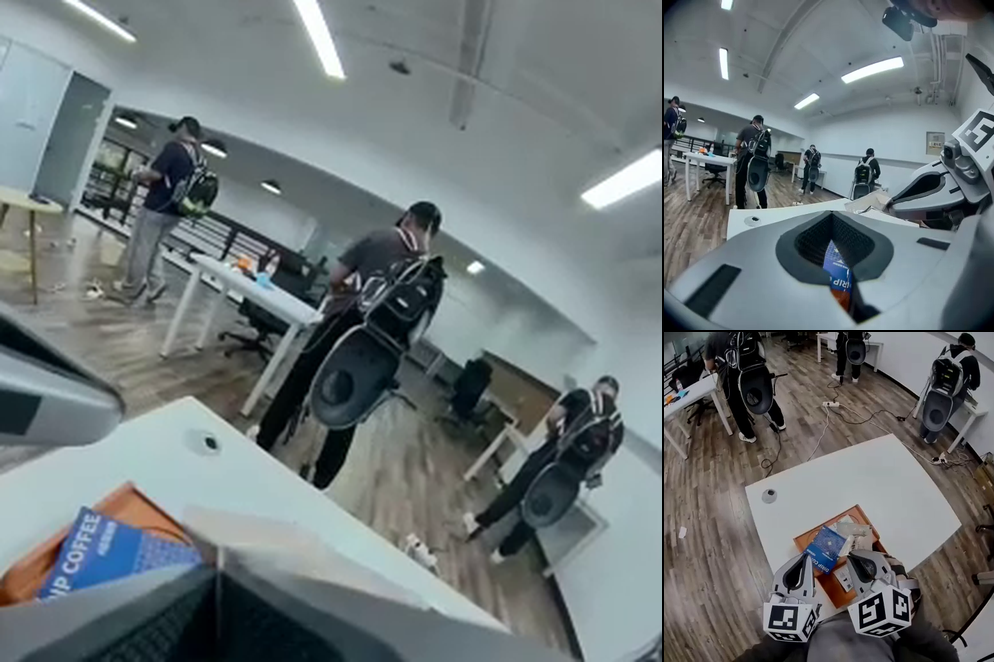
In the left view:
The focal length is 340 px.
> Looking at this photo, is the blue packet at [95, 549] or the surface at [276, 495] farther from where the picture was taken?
surface at [276, 495]
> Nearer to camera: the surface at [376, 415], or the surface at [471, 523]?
surface at [471, 523]
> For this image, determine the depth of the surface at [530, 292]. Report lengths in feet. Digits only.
13.7
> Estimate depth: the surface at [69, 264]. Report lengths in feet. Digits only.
9.0
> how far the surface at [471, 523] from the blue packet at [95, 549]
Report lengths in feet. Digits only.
10.3
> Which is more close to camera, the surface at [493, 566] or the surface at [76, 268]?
surface at [493, 566]
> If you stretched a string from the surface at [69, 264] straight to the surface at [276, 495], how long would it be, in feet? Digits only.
11.3
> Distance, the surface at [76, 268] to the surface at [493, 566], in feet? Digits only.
14.4
